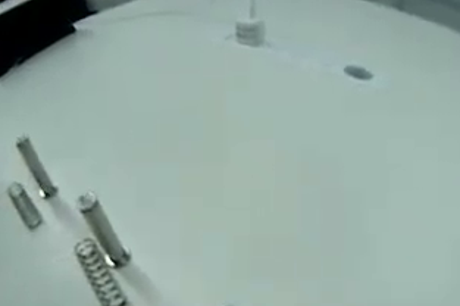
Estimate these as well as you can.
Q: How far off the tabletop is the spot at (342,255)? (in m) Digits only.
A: 0.00
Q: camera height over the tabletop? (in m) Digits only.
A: 0.17
